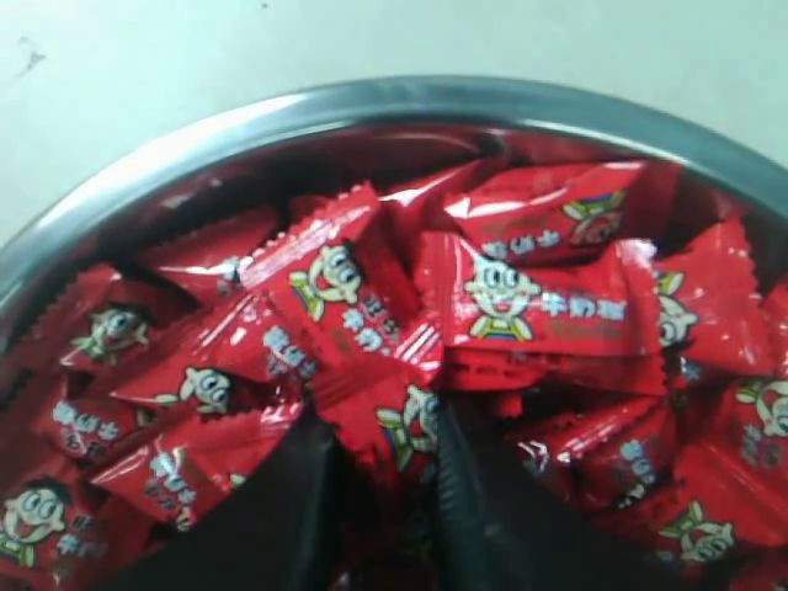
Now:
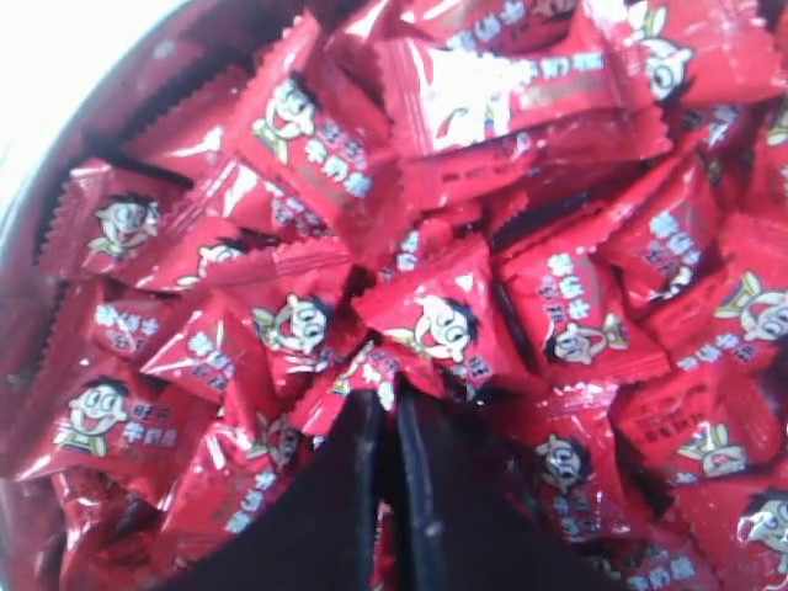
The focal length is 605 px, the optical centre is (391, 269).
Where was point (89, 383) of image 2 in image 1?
[30, 483]
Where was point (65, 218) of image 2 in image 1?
[56, 315]
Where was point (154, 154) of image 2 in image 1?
[164, 267]
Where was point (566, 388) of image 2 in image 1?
hidden
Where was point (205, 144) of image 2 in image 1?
[218, 268]
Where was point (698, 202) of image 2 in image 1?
[664, 433]
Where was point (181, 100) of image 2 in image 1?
[207, 224]
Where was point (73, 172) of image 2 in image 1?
[80, 275]
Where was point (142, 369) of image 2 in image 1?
[92, 481]
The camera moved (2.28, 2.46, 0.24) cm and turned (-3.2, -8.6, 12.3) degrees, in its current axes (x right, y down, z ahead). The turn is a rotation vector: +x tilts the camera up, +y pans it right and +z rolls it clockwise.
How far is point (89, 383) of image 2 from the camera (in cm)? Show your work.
Same point in image 1: (30, 483)
Lens distortion: small
With the camera's turn undone = (30, 483) rotated by (3.2, 8.6, -12.3) degrees = (193, 489)
Shift in y = 489 - 383 = 106 px
Pixels from centre = 489 - 269 = 220 px
Depth = (focal length * move down - pixels from centre * move ahead) / shift = (605 * 2.46 - 220 * 0.24) / 106 = (1488.3 - 52.8) / 106 = 1435.5 / 106 = 13.5 cm
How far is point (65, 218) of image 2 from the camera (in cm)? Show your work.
Same point in image 1: (56, 315)
Lens distortion: small
With the camera's turn undone = (56, 315) rotated by (3.2, 8.6, -12.3) degrees = (179, 335)
Shift in y = 335 - 218 = 117 px
Pixels from centre = 335 - 269 = 66 px
Depth = (focal length * move down - pixels from centre * move ahead) / shift = (605 * 2.46 - 66 * 0.24) / 117 = (1488.3 - 15.84) / 117 = 1472.46 / 117 = 12.6 cm
